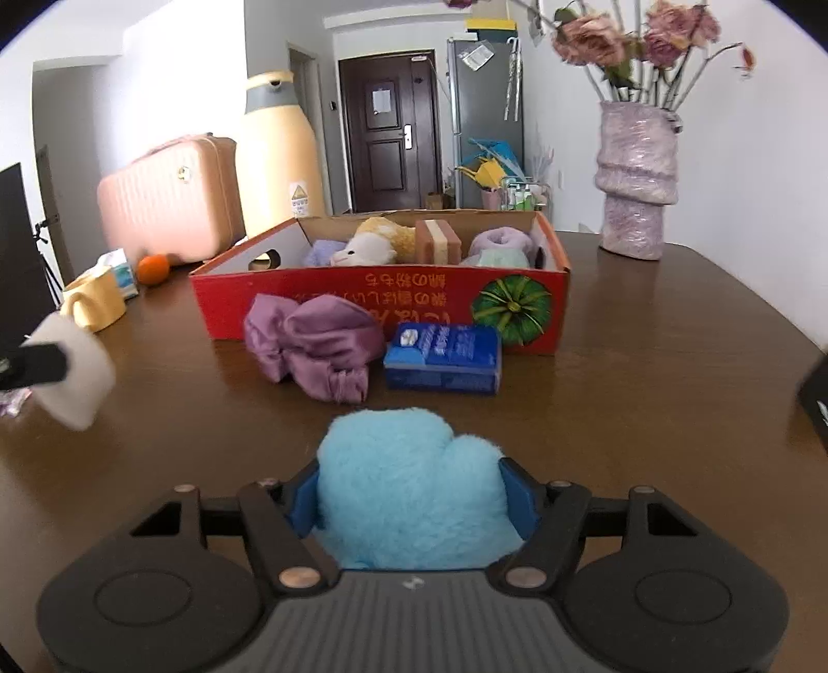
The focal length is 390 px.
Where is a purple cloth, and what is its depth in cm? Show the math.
Location: (323, 339)
Opposite edges: (296, 380), (331, 295)
Apparent size = √((331 - 296)² + (380 - 295)²) = 92 px
True size ≈ 6.1 cm
Depth = focal length × true size / apparent size = 390 × 6.1 / 92 = 25.9 cm
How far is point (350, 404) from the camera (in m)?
0.253
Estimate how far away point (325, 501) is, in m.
0.117
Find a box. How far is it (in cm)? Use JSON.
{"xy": [401, 293], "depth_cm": 27.8}
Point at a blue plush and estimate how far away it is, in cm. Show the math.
Location: (409, 496)
Opposite edges: (317, 489), (504, 489)
Apparent size = 504 - 317 = 187 px
True size ≈ 6.0 cm
Depth = focal length × true size / apparent size = 390 × 6.0 / 187 = 12.5 cm
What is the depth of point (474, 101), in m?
2.407
